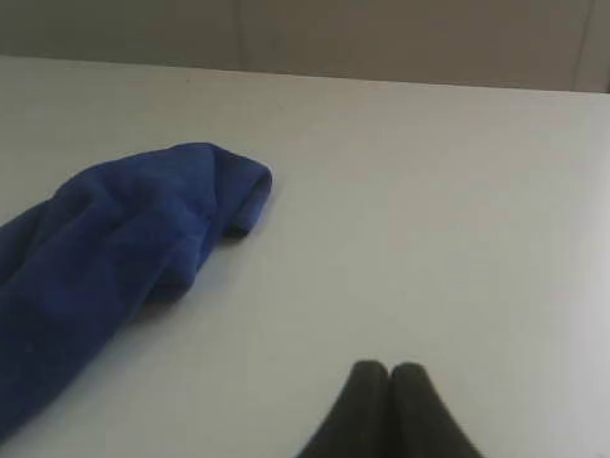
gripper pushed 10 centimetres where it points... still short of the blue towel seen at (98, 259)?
Yes

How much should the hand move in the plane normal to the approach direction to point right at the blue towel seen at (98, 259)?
14.9 centimetres to the left, 5.2 centimetres down

